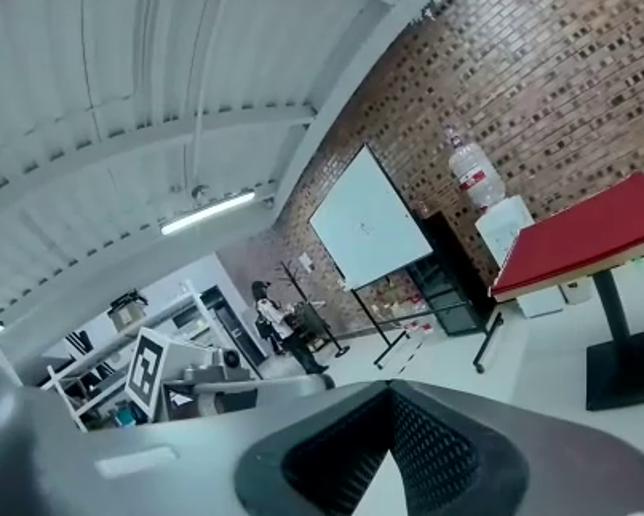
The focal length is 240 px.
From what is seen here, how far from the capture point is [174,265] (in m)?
3.474

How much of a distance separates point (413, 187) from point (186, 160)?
236.3 centimetres

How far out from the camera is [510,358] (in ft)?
3.787

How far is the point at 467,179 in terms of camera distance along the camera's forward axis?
1349 millimetres

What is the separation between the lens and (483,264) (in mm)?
1808

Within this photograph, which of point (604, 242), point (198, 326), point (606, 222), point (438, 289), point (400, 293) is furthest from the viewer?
point (198, 326)

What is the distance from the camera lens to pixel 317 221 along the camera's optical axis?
2.473 metres

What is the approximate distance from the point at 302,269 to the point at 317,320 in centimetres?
101.1

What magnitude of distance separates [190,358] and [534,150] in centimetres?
197.9

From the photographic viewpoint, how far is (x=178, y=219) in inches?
102.50

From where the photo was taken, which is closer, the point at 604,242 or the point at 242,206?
the point at 604,242

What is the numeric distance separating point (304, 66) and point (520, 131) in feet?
6.715

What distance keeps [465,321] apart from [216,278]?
554.4 cm

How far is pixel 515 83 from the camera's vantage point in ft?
3.510

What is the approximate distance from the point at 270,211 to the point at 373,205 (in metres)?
2.946

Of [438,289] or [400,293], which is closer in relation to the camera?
[438,289]

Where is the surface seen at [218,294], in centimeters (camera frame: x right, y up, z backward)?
(-248.1, -84.6, -580.2)

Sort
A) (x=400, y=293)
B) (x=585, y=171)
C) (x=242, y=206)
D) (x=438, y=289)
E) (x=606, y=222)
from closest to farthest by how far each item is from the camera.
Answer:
(x=606, y=222) → (x=585, y=171) → (x=438, y=289) → (x=400, y=293) → (x=242, y=206)

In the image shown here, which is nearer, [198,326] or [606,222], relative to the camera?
[606,222]

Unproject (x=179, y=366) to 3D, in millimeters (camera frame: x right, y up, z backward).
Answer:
(-127, -91, -198)

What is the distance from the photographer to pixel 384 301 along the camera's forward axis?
245.9 centimetres

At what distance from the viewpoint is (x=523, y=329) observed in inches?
50.08

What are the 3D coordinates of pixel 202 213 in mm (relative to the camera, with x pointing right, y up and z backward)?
(-1382, 502, -2774)
